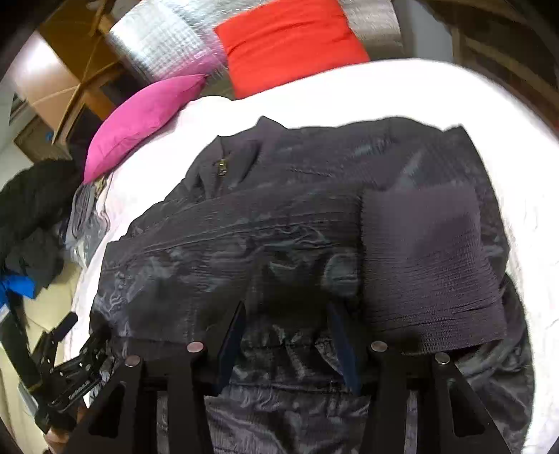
Q1. Find the depth of the jacket at <244, 238>. Answer in m. No need to be exact.
A1. Roughly 0.16 metres from the viewpoint.

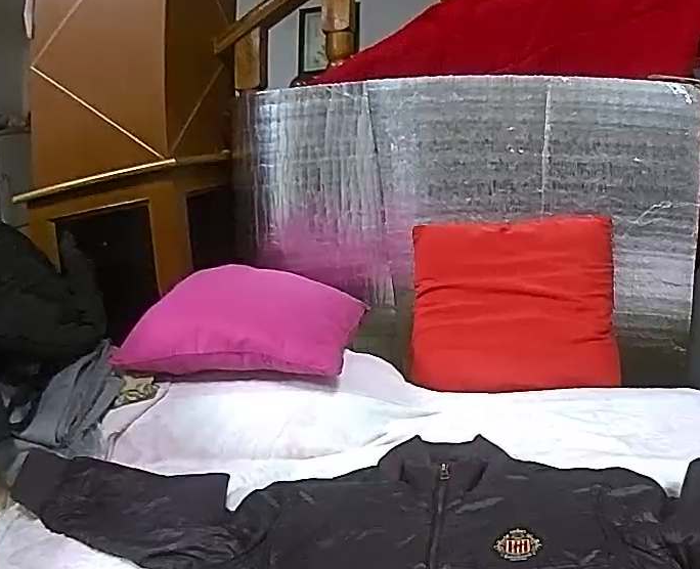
Q2. Find the depth of the pink pillow at <238, 319>. Answer in m. No need to be exact.
A2. Roughly 1.00 metres from the viewpoint.

